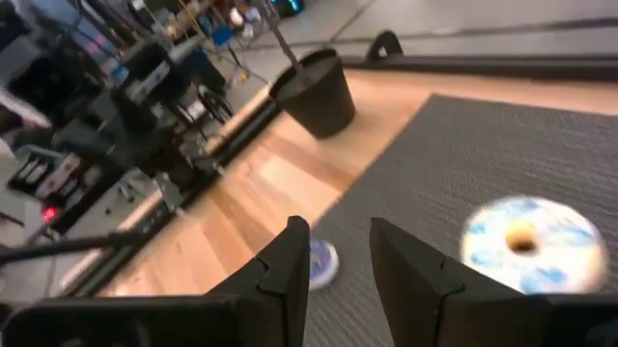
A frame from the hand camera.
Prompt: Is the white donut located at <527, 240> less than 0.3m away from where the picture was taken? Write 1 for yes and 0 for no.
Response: 1

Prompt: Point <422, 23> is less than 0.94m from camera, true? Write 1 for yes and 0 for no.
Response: 0

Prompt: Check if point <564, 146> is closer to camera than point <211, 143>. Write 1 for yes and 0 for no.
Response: 1

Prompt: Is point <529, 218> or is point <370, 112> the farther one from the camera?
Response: Of the pair point <529, 218> and point <370, 112>, the one farther out is point <370, 112>.

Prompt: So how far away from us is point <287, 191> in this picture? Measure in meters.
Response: Point <287, 191> has a depth from the camera of 0.456m.

